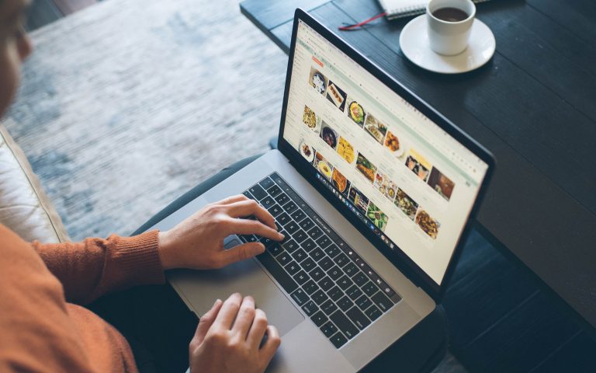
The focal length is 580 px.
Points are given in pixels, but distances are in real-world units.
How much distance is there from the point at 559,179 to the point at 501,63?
0.29 metres

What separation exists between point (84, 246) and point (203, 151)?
102cm

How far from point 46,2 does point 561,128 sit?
2195 mm

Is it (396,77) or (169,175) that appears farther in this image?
(169,175)

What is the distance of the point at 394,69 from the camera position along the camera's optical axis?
1.16 metres

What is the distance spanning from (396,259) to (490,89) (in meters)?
0.40

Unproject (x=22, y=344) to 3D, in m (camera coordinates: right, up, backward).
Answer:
(-0.34, -0.20, -0.72)

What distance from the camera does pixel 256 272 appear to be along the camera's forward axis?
1005 millimetres

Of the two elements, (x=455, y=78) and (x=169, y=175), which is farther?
(x=169, y=175)

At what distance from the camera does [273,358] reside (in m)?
0.92

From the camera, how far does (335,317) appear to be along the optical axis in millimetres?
940

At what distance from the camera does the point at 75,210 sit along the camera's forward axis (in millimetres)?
1871

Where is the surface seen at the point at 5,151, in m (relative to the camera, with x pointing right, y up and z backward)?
(-0.65, 0.08, -1.30)

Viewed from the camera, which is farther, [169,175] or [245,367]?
[169,175]

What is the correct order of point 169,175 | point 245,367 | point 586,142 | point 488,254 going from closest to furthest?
point 245,367 → point 586,142 → point 488,254 → point 169,175

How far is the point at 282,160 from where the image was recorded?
3.72 feet

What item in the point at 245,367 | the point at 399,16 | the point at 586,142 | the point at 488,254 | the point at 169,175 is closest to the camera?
the point at 245,367

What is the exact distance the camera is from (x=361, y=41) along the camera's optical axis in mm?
1219

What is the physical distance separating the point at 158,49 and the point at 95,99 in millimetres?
318

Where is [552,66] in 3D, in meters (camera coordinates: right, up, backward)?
(0.50, 0.23, -1.14)

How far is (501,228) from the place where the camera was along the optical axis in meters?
0.95

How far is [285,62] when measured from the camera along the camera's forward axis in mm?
2178

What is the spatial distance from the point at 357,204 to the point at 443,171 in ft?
0.76
